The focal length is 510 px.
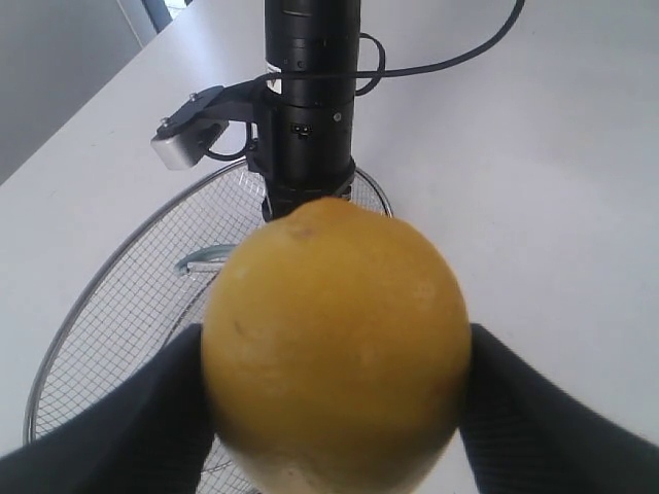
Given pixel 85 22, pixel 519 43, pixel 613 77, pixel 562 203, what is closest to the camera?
pixel 562 203

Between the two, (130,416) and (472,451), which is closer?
(130,416)

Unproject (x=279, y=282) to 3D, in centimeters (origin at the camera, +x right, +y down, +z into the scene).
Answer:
(-0.9, 1.1, 9.1)

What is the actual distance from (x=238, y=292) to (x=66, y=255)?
48.8 cm

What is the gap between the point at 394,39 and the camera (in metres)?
0.641

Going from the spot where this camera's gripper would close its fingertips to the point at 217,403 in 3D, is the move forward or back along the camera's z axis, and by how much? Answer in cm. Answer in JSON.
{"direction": "back", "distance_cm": 2.6}

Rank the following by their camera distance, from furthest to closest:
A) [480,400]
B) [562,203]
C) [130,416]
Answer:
[562,203] → [480,400] → [130,416]

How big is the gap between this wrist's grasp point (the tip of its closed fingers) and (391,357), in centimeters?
3.5

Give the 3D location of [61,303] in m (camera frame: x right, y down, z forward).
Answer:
(-0.248, 0.074, 0.477)

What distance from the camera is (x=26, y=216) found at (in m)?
0.567

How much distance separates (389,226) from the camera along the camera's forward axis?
10.1 centimetres

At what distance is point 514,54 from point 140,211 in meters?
0.445

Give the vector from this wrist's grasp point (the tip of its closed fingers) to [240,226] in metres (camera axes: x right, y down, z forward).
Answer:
(-0.081, -0.029, 0.339)

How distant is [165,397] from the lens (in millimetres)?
85

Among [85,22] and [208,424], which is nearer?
[208,424]

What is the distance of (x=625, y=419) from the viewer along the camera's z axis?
0.324 metres

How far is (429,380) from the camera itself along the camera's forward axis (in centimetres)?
8.9

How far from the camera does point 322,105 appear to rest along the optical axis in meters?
0.296

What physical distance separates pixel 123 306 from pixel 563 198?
1.236ft

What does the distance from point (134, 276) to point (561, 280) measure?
1.106 ft

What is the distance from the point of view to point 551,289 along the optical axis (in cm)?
38.9

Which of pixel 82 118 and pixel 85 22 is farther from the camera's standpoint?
pixel 85 22

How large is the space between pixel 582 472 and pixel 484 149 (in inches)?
17.97

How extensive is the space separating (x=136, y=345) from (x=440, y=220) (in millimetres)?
275

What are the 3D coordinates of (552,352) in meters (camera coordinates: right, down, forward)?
(0.158, 0.090, 0.359)

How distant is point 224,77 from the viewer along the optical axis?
2.172 ft

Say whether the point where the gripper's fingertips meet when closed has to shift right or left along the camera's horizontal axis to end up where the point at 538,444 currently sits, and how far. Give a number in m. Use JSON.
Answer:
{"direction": "right", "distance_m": 0.029}
